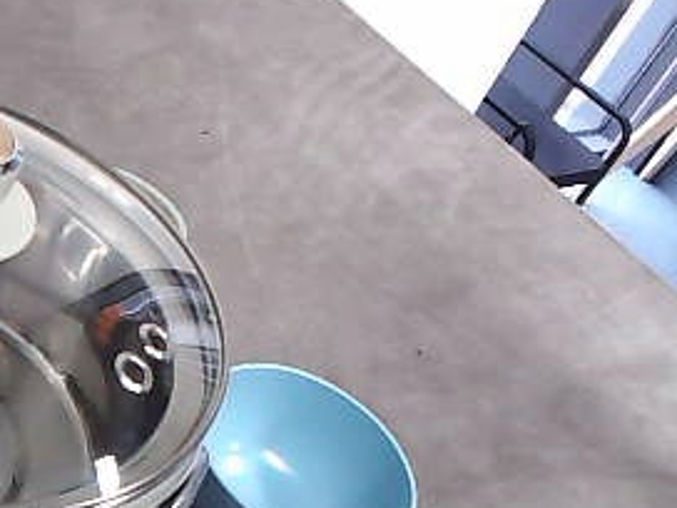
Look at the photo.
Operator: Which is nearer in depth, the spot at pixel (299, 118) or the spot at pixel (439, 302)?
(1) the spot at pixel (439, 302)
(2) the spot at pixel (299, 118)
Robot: 1
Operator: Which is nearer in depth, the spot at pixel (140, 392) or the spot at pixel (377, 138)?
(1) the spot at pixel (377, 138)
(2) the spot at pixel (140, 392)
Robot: 2
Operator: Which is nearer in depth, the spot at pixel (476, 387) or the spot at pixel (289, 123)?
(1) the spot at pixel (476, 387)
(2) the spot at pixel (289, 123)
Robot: 1
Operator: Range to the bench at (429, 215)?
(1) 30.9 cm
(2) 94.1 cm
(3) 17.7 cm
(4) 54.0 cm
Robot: 2
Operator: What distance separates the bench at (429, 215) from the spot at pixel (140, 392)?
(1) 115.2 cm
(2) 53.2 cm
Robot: 2
